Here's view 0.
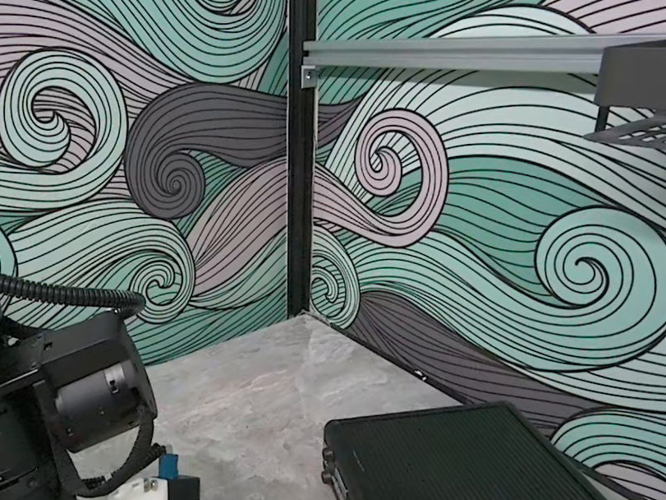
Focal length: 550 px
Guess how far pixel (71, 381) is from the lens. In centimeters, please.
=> I'd estimate 30.6 cm.
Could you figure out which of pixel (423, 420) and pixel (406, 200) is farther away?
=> I think pixel (406, 200).
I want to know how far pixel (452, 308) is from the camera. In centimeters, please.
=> It's 81.2 cm away.
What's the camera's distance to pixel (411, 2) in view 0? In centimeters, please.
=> The camera is 77.1 cm from pixel (411, 2) in view 0.
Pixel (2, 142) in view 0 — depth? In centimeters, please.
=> I'd say 62.5 cm.
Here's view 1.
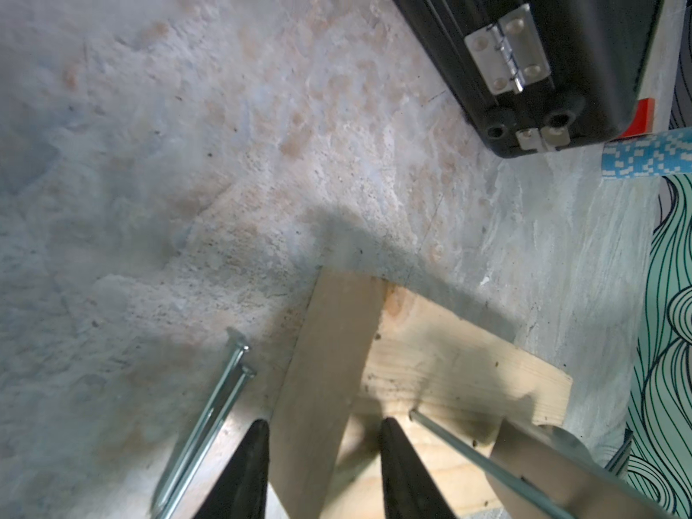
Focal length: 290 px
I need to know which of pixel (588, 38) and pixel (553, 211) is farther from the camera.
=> Pixel (553, 211), it's more distant.
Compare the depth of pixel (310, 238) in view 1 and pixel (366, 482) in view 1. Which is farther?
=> That's pixel (310, 238) in view 1.
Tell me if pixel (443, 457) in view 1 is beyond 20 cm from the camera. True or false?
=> False.
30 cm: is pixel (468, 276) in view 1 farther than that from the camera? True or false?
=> False.
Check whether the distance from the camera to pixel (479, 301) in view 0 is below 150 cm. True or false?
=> True.
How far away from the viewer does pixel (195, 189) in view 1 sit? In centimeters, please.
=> Pixel (195, 189) in view 1 sits about 8.9 cm away.
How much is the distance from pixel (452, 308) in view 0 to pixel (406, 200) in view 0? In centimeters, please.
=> I'd say 15.6 cm.
